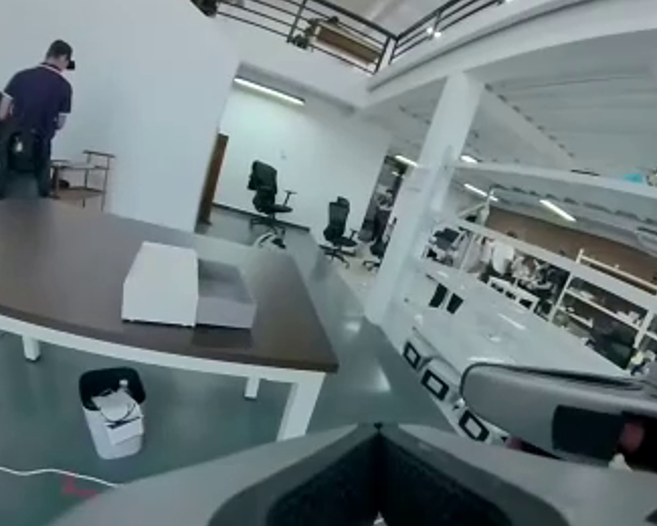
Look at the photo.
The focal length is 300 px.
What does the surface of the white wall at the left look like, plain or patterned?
Plain, with no pattern

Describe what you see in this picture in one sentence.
A tilted view of a bright indoor workspace shows a brown table with a white box on it, a waste bin on the floor beneath, office chairs in the background, white shelving on the right and a person in dark clothes standing at the left.

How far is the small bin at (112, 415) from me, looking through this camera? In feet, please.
The depth is 2.8 ft.

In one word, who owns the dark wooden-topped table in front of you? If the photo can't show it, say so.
Unknown

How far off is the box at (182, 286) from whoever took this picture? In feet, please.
I'd say 2.0 ft.

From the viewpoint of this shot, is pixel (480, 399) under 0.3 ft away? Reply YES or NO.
NO

